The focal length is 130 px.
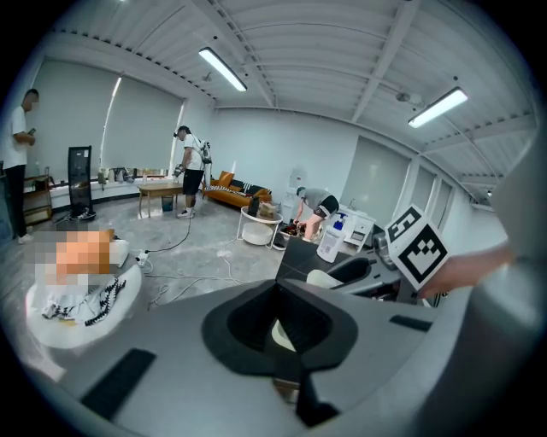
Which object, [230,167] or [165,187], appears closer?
[165,187]

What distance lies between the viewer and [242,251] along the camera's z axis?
156.7cm

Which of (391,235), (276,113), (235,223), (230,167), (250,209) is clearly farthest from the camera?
(230,167)

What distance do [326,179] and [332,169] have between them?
281mm

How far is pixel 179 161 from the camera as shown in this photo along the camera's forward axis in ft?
8.807

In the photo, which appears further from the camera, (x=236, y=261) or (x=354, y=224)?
(x=354, y=224)

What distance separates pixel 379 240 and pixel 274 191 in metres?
3.025

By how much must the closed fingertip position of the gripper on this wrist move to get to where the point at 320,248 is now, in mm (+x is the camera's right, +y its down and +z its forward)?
(154, 57, 320)

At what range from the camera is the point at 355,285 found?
144 millimetres

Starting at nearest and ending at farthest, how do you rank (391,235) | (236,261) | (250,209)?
(391,235) → (236,261) → (250,209)

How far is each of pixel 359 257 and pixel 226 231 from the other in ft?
6.316

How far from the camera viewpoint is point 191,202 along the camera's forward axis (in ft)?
6.239

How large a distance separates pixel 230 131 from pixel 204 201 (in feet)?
6.689

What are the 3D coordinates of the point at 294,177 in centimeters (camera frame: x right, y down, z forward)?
(43.4, -86.6, 272.7)

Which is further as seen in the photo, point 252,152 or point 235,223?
point 252,152

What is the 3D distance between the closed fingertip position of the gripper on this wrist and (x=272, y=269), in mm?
1408

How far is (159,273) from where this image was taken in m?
0.841

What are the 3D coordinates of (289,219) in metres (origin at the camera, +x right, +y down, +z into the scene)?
(0.331, 0.054, 2.876)

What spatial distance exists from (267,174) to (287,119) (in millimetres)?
1430

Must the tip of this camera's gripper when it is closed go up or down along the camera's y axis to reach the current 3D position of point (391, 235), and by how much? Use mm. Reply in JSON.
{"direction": "up", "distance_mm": 28}

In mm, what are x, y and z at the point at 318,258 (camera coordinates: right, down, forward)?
(152, 142, 423)

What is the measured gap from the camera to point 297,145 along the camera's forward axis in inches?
107.53

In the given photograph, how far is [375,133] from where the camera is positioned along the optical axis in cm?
219.0

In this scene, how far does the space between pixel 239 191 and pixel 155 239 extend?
2.260 metres

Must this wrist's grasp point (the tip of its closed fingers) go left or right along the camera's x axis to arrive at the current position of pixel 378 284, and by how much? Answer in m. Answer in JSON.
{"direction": "right", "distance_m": 0.118}

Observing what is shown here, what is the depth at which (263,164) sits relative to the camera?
303.3 centimetres

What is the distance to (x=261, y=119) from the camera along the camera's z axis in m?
2.776
